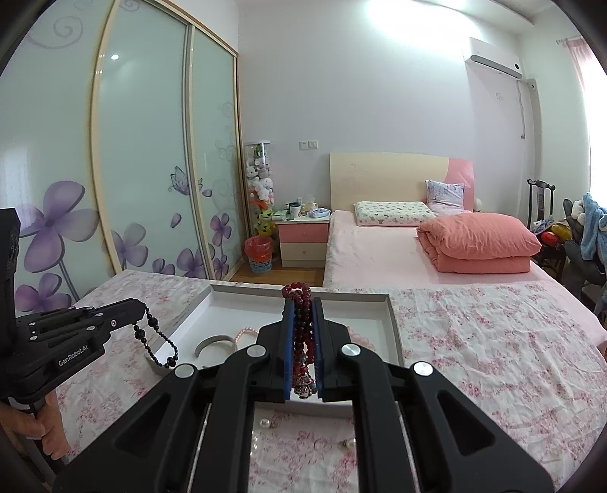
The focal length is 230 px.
Question: How far does the camera sit from pixel 420,150, in m?
Answer: 1.924 metres

Question: Measure how far pixel 149,150 and pixel 434,290 are from each other. Report lengths in m.
Answer: 1.449 metres

Question: Distance of pixel 149,150 from the lens, in m?
Answer: 1.045 metres

